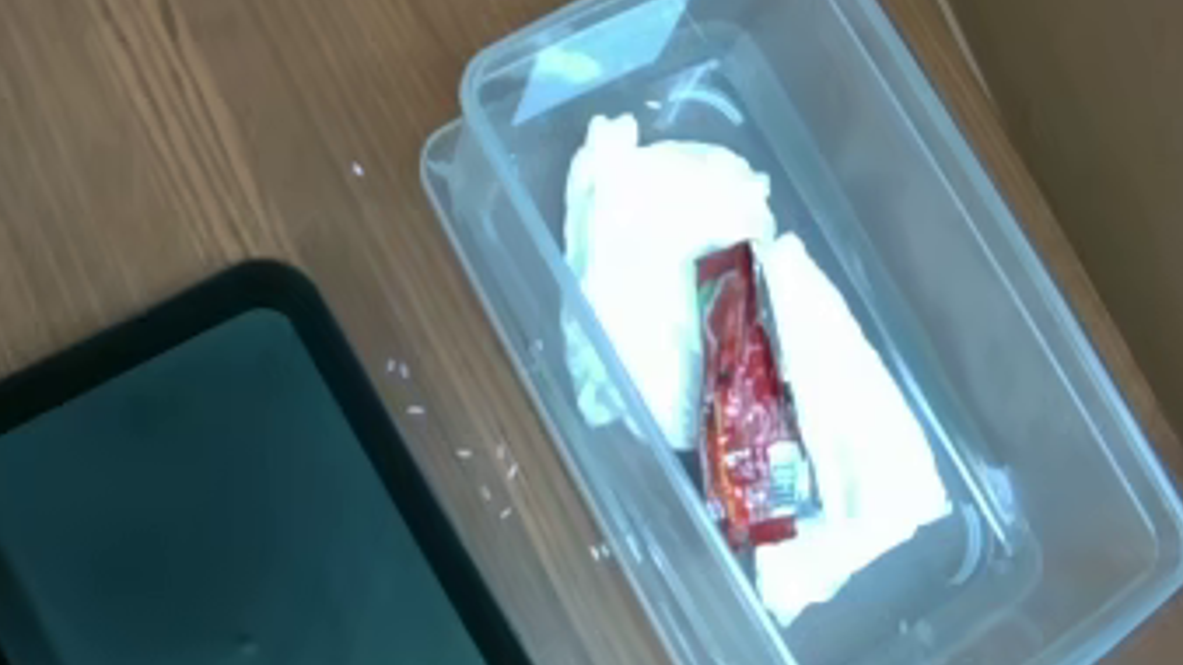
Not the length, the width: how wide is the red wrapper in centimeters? 3.9 centimetres
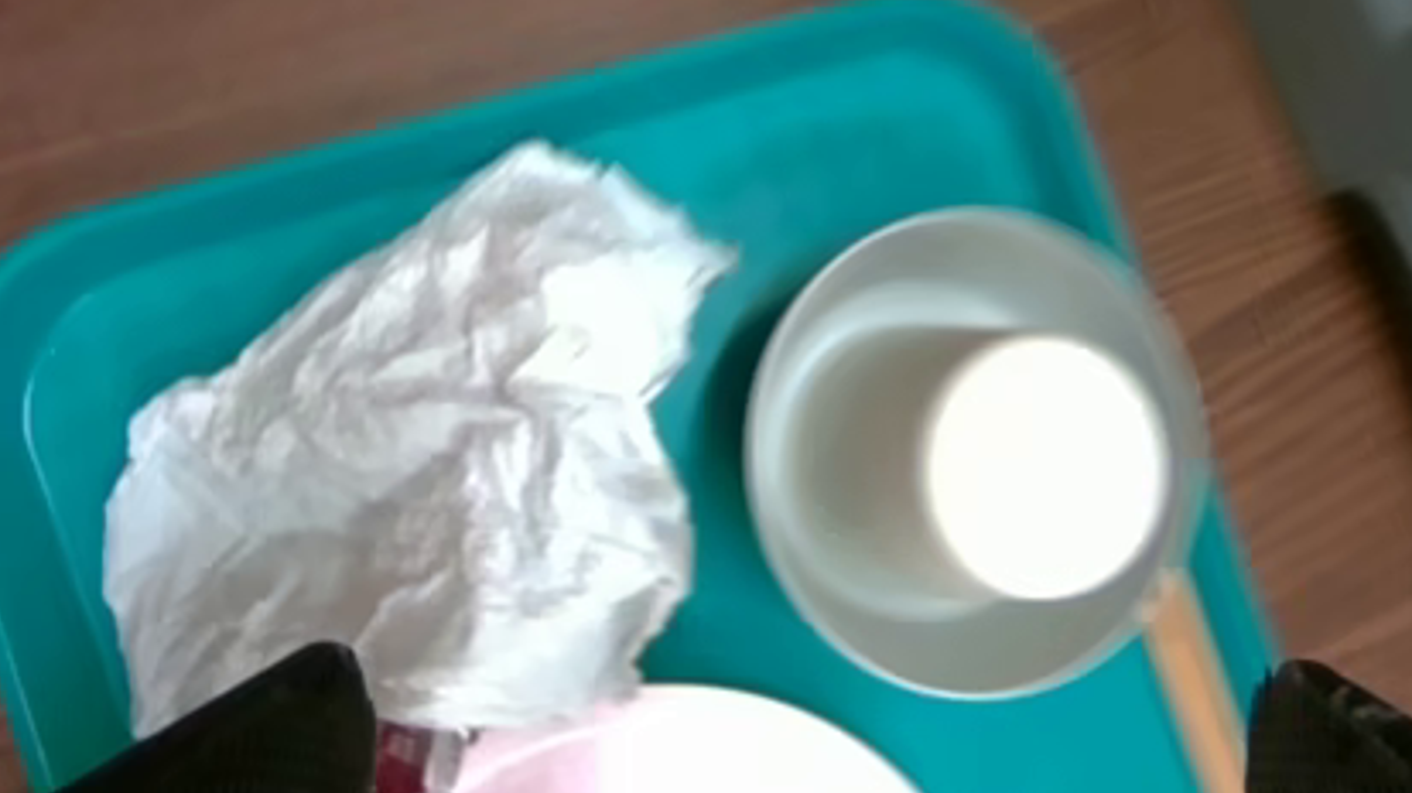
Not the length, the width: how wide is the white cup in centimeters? 5.8 centimetres
